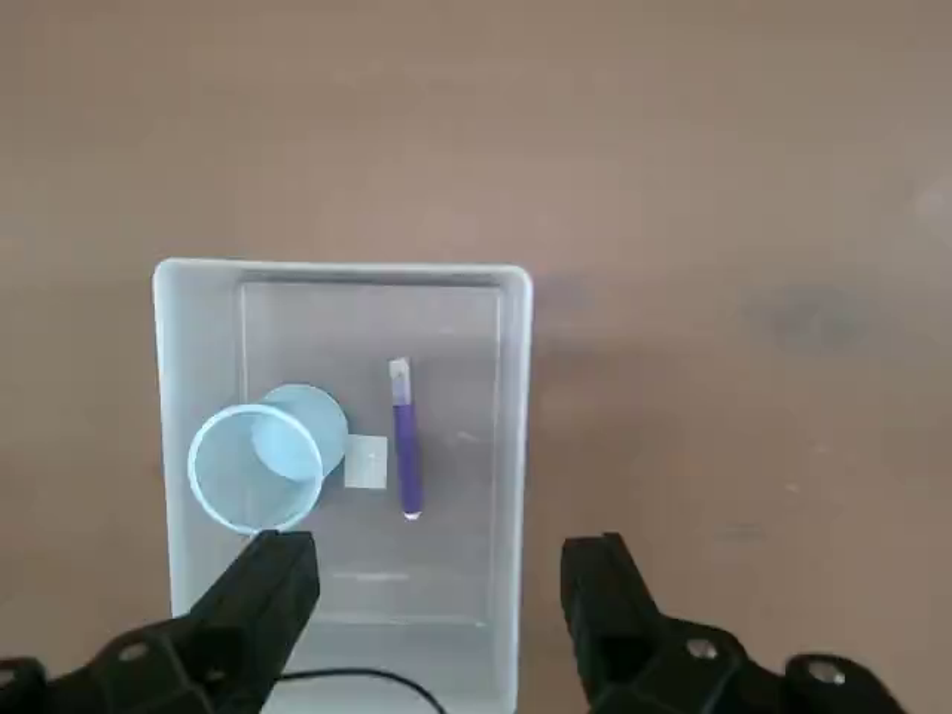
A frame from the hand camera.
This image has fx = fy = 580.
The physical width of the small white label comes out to 3.4cm.
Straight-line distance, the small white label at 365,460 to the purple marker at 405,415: 5.2cm.
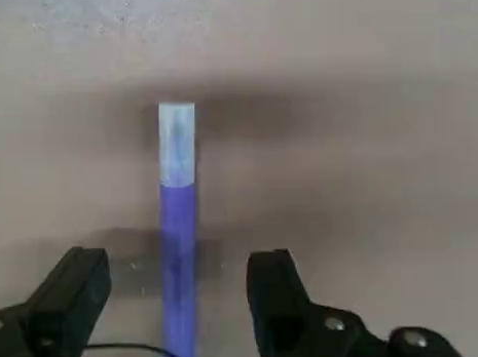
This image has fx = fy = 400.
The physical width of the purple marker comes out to 1.5cm.
